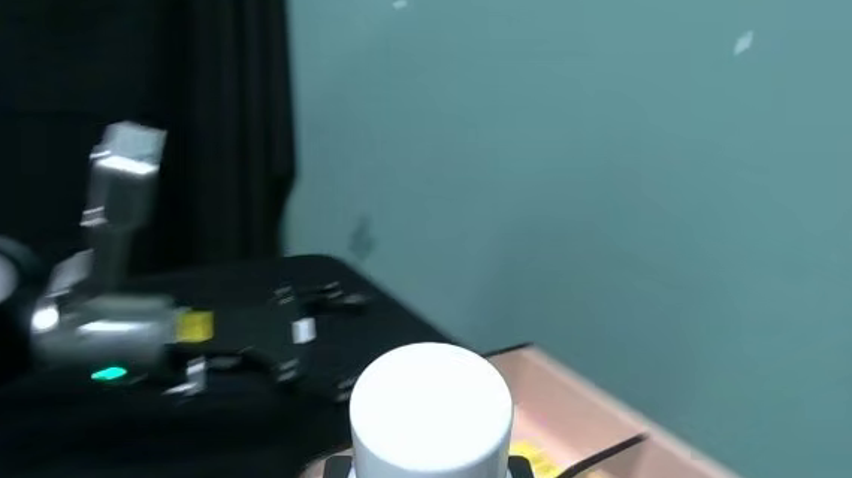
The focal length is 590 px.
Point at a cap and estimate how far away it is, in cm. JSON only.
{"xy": [431, 405], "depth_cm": 12.1}
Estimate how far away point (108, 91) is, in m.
0.86
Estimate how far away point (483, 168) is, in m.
0.65
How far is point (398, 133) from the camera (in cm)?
76.6
